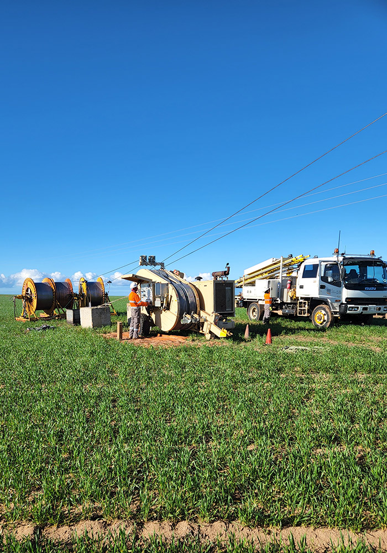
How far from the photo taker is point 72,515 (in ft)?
11.1

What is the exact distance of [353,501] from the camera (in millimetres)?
3396

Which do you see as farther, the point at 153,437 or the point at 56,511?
the point at 153,437

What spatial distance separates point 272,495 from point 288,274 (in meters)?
16.8

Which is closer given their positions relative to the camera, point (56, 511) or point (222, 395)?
point (56, 511)

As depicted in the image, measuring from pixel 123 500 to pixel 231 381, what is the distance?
4.29 m

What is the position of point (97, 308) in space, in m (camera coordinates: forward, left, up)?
(17.33, 4.84, -1.60)

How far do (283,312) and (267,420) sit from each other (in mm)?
13312

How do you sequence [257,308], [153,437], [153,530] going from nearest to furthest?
[153,530]
[153,437]
[257,308]

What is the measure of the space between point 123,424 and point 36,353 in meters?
6.67

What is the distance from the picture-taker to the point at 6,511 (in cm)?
334

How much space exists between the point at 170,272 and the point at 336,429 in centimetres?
1061

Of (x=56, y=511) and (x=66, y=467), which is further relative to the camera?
(x=66, y=467)

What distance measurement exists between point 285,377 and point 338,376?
1234 millimetres

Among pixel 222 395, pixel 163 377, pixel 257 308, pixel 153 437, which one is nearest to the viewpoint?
pixel 153 437

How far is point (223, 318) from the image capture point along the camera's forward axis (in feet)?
43.0

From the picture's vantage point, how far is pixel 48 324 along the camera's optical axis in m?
19.0

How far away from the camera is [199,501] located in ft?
11.0

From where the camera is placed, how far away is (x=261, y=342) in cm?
1256

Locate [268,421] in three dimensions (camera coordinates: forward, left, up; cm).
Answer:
(523, -114, -219)

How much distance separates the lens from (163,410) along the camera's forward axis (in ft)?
19.0

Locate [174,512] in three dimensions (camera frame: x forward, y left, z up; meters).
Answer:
(3.32, 0.18, -2.27)

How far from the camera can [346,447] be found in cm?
434
